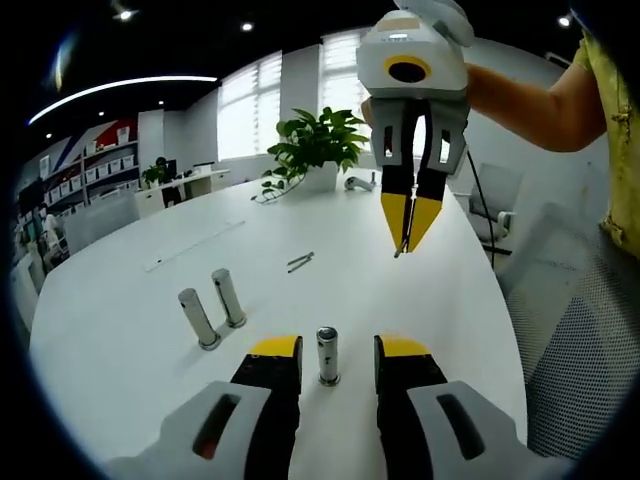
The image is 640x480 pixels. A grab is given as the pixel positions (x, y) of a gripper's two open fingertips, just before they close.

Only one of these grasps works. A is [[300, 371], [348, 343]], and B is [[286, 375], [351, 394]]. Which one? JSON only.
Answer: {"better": "A", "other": "misses"}

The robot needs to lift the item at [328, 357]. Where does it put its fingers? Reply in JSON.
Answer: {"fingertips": [[312, 335], [346, 384]]}

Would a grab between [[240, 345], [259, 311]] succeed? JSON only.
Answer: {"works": false, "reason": "misses"}

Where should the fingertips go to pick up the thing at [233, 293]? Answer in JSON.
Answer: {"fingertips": [[210, 303], [245, 291]]}

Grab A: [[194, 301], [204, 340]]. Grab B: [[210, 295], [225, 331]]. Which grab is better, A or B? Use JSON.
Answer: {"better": "A", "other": "slips"}

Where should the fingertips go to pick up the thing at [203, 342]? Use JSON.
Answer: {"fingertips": [[177, 325], [219, 312]]}

